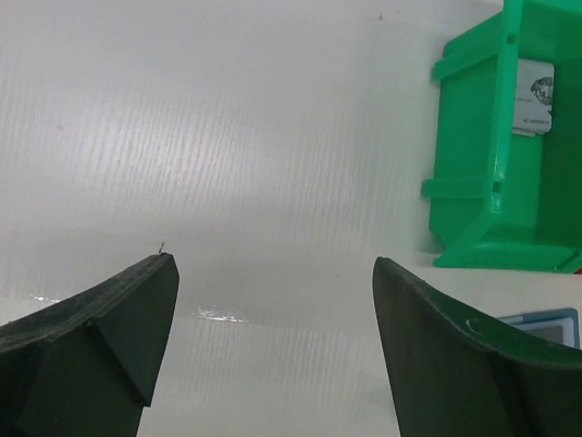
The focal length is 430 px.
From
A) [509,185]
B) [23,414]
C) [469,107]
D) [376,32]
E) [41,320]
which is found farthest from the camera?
[509,185]

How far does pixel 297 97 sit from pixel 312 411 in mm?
225

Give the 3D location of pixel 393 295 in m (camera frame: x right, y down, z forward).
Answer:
(0.028, 0.022, 0.119)

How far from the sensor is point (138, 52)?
0.270 meters

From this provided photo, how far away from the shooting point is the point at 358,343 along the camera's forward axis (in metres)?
0.316

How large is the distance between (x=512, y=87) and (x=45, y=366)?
0.269 m

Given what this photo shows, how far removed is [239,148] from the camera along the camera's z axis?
28.9 cm

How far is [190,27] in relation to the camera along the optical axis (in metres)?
0.277

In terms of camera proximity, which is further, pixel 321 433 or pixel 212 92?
pixel 321 433

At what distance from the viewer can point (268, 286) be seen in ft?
0.978

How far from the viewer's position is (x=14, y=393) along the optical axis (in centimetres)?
6.2

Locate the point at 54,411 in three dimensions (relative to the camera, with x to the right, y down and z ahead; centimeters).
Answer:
(-4.1, 3.3, 7.3)

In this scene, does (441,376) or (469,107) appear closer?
(441,376)

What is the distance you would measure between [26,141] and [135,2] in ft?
0.363

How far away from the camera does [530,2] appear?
0.252m

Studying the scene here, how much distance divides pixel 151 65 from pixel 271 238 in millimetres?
138

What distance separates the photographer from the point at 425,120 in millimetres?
322

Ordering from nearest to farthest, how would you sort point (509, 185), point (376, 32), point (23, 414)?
point (23, 414)
point (376, 32)
point (509, 185)

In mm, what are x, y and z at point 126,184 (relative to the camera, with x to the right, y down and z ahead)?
(-106, -22, 272)

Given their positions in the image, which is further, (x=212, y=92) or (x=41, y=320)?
(x=212, y=92)

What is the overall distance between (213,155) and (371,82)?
0.416 feet

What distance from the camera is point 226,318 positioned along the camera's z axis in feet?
0.958

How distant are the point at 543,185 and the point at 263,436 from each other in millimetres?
292
